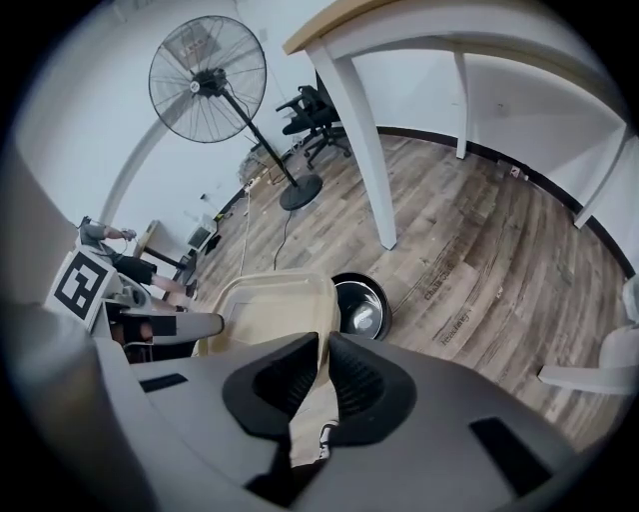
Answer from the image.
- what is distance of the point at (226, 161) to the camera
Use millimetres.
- Roughly 1729 mm.
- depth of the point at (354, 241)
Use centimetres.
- Roughly 83.5 cm.
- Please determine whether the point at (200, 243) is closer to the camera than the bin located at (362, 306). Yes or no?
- No.
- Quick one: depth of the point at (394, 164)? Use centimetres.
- Roughly 101.4 cm.
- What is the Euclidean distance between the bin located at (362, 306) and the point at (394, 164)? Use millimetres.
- Roughly 1080 mm.
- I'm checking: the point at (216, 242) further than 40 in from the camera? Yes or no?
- Yes.
